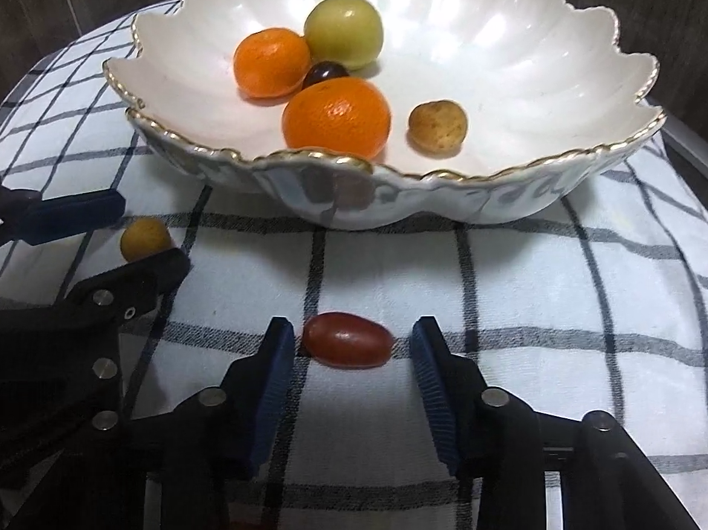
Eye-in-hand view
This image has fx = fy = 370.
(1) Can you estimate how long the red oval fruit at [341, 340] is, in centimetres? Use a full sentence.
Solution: A ruler laid along the red oval fruit at [341, 340] would read about 3.0 centimetres.
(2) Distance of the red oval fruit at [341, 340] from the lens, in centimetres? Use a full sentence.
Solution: As far as I can tell, the red oval fruit at [341, 340] is 11.7 centimetres from the camera.
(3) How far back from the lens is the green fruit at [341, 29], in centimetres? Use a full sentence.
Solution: Along the camera's viewing axis, the green fruit at [341, 29] is 18.6 centimetres out.
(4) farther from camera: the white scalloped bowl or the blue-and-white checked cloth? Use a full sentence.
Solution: Of the white scalloped bowl and the blue-and-white checked cloth, the one with the larger depth is the white scalloped bowl.
